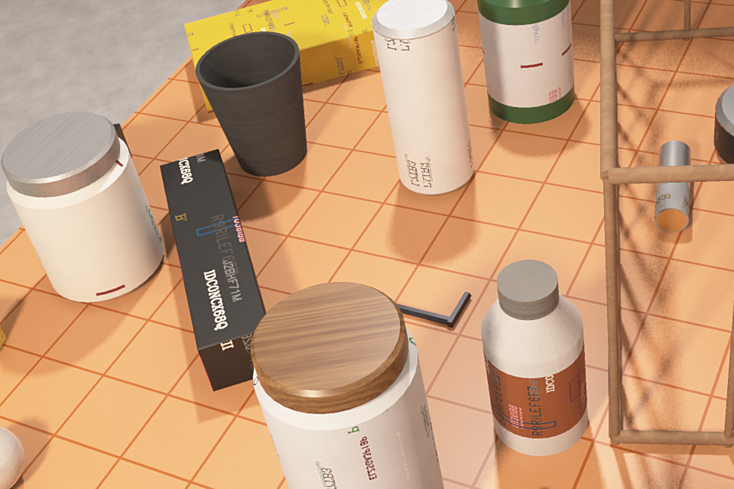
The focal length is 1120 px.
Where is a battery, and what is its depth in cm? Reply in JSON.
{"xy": [673, 193], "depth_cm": 71.2}
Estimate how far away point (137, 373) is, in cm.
70.0
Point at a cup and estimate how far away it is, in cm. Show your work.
Location: (260, 108)
Endpoints: (235, 36), (297, 165)
Size in the image = sqrt((297 - 235)^2 + (165 - 36)^2) = 143 px
True size: about 10.4 cm
Distance from the camera = focal length * true size / size in the image = 1120 * 10.4 / 143 = 81.5 cm
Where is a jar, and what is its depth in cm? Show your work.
Location: (344, 391)
Endpoints: (261, 409), (422, 378)
Size in the image = sqrt((422 - 261)^2 + (409 - 378)^2) = 164 px
True size: about 7.2 cm
Distance from the camera = focal length * true size / size in the image = 1120 * 7.2 / 164 = 49.2 cm
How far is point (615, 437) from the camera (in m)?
0.60
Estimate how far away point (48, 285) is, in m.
0.78
